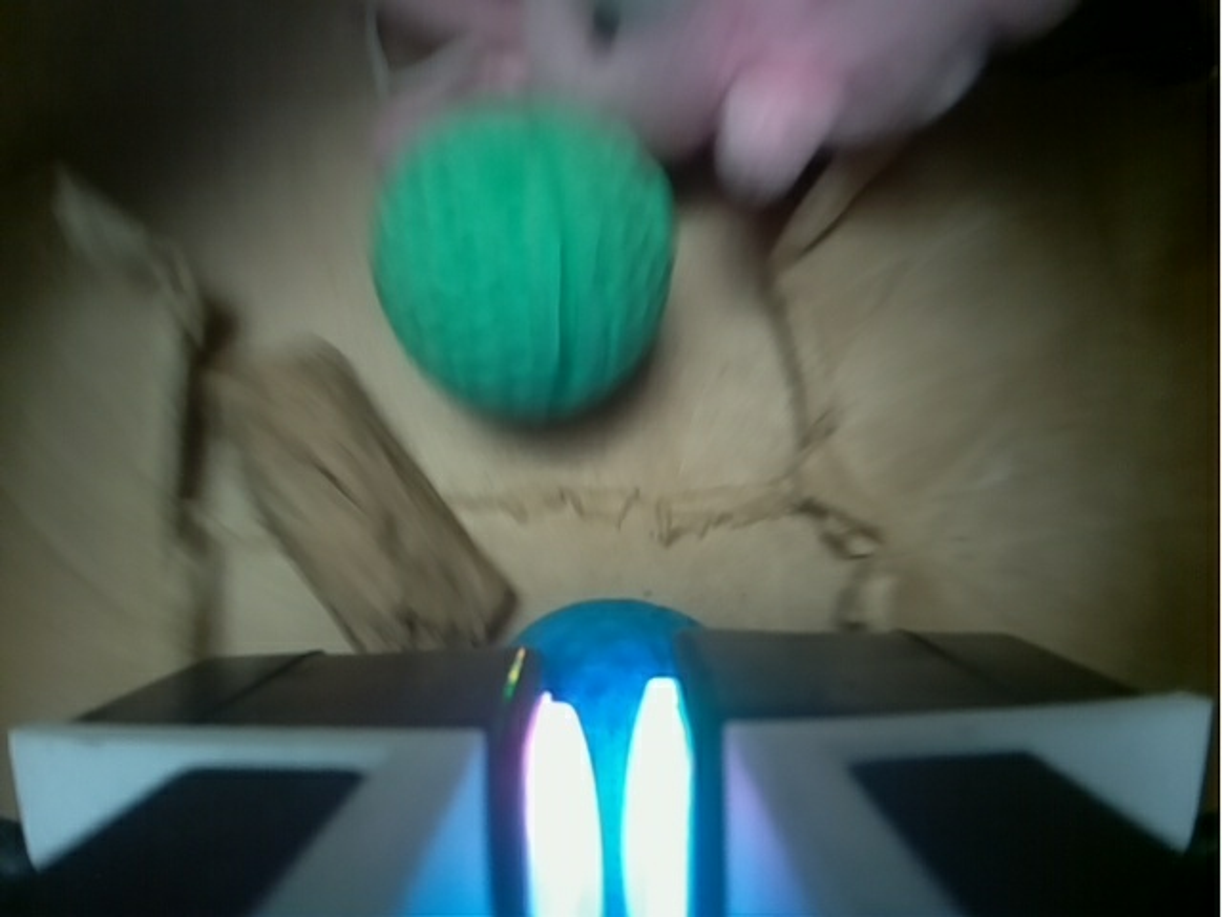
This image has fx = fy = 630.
distance from camera to the green ball? Roughly is fine. Reply in plain English. Close to 7 cm.
Please work out how wide the green ball is. Roughly is fine. Reply in plain English. Best guess: 4 cm.
